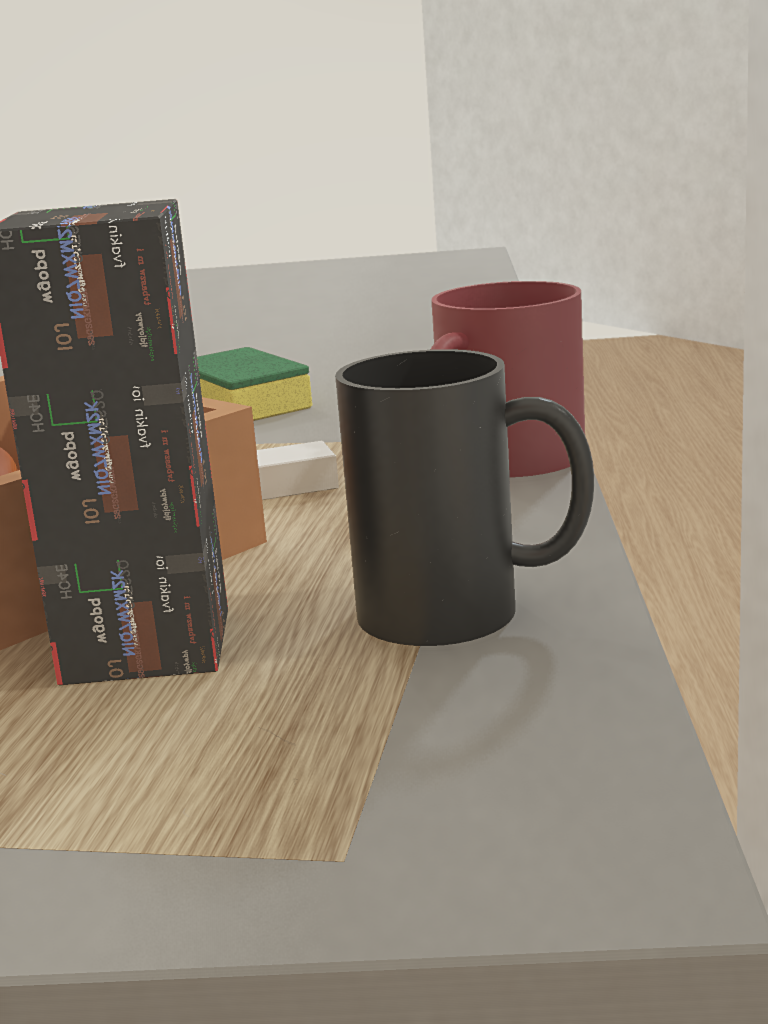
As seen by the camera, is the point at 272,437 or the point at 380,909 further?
the point at 272,437

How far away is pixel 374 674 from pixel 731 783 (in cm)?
168.0

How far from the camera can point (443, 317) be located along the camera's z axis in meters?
0.78

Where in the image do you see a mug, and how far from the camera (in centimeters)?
[442,493], 55.0 centimeters

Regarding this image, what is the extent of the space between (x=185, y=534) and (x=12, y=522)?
100 millimetres

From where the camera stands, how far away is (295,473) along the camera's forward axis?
2.553 ft

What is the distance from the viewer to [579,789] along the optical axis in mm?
456

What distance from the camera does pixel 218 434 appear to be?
67.3 cm

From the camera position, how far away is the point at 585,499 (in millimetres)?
575

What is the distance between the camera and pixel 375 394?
0.54 metres

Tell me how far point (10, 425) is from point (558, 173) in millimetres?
4896

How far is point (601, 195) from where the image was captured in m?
5.24

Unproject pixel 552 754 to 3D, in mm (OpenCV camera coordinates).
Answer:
(61, 88, 480)

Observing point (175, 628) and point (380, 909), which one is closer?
point (380, 909)

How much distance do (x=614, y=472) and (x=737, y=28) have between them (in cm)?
186.9

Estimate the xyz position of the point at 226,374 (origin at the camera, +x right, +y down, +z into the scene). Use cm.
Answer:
(-11.3, -9.9, 95.5)

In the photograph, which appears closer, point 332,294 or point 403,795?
point 403,795

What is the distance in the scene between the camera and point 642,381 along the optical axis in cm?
450.8
